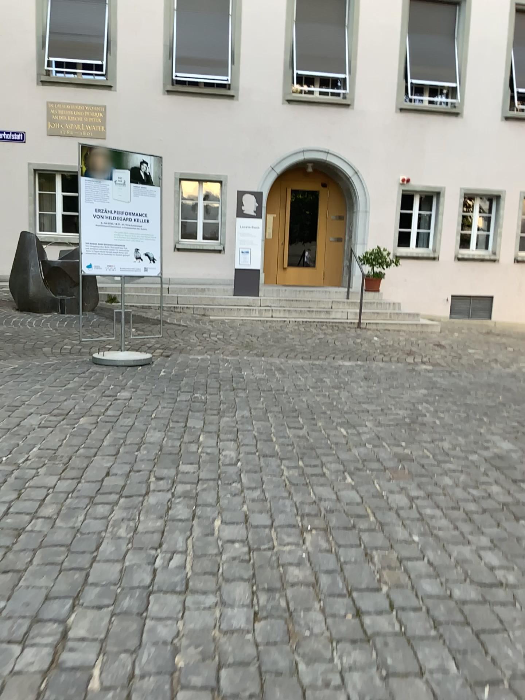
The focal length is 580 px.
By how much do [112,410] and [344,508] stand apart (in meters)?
2.02

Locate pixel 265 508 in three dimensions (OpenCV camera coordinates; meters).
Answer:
(0.02, 0.81, 2.84)

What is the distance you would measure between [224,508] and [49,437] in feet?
4.59

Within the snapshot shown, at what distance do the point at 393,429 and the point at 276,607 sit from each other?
259 centimetres

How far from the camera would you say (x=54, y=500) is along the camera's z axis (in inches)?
108

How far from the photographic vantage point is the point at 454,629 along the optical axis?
2.04 m

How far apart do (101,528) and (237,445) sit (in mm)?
1332

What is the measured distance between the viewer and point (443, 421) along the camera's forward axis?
485cm

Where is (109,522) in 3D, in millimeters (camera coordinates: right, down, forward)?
(-670, 793, 2562)

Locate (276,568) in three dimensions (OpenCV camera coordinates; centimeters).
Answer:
(6, 90, 231)

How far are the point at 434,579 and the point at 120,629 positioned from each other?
4.10 feet

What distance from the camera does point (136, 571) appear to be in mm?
2193

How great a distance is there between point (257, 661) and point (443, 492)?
72.1 inches

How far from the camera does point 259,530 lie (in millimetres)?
2607

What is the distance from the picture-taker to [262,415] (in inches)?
175

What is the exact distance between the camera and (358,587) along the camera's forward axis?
7.30 ft

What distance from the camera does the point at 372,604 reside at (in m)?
2.13

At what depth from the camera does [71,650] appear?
1758 mm
